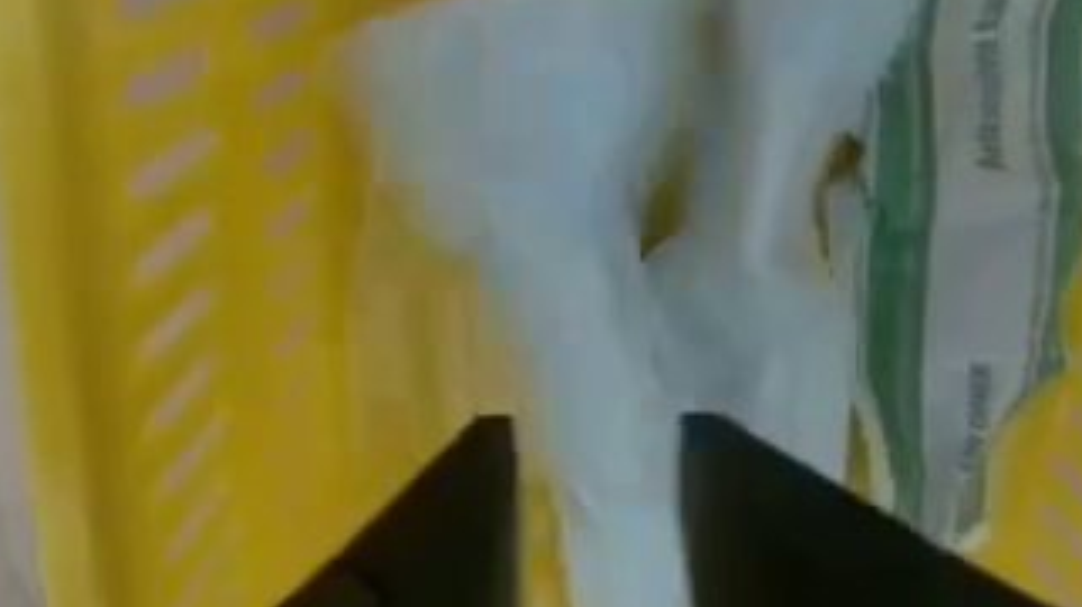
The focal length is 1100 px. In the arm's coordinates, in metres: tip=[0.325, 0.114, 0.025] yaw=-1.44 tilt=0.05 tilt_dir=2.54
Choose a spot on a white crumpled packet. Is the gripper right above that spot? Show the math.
White crumpled packet: pixel (564, 187)
Spot straight below the gripper: (586, 445)
Error right in the picture ≈ -0.003 m
Error up in the picture ≈ 0.027 m
Picture right, in the arm's axes = (cos(yaw), sin(yaw)) = (cos(-1.44), sin(-1.44)) = (0.130, -0.991)
Picture up, in the arm's axes = (-sin(yaw), cos(yaw)) = (0.991, 0.130)
Move = error right · picture right + error up · picture up = -0.003 · (0.130, -0.991) + 0.027 · (0.991, 0.130) = (0.026, 0.006) m
Target = tip + move = (0.325, 0.114) + (0.026, 0.006) = (0.351, 0.120) m
Distance to move = √(0.026² + 0.006²) = 0.027 m
Lined up (within 0.02 m)? 0.027 ≥ 0.02, so no
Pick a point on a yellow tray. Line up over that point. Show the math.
Yellow tray: pixel (45, 150)
Spot straight below the gripper: (586, 445)
Error right in the picture ≈ -0.037 m
Error up in the picture ≈ 0.039 m
Picture right, in the arm's axes = (cos(yaw), sin(yaw)) = (cos(-1.44), sin(-1.44)) = (0.130, -0.991)
Picture up, in the arm's axes = (-sin(yaw), cos(yaw)) = (0.991, 0.130)
Move = error right · picture right + error up · picture up = -0.037 · (0.130, -0.991) + 0.039 · (0.991, 0.130) = (0.034, 0.042) m
Target = tip + move = (0.325, 0.114) + (0.034, 0.042) = (0.359, 0.156) m
Distance to move = √(0.034² + 0.042²) = 0.054 m
Lined up already (within 0.02 m)? 0.054 ≥ 0.02, so no
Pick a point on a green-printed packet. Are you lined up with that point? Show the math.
Green-printed packet: pixel (982, 200)
Spot straight below the gripper: (586, 445)
Error right in the picture ≈ 0.041 m
Error up in the picture ≈ 0.022 m
Picture right, in the arm's axes = (cos(yaw), sin(yaw)) = (cos(-1.44), sin(-1.44)) = (0.130, -0.991)
Picture up, in the arm's axes = (-sin(yaw), cos(yaw)) = (0.991, 0.130)
Move = error right · picture right + error up · picture up = 0.041 · (0.130, -0.991) + 0.022 · (0.991, 0.130) = (0.027, -0.038) m
Target = tip + move = (0.325, 0.114) + (0.027, -0.038) = (0.352, 0.076) m
Distance to move = √(0.027² + (-0.038)²) = 0.047 m
Lined up (within 0.02 m)? 0.047 ≥ 0.02, so no
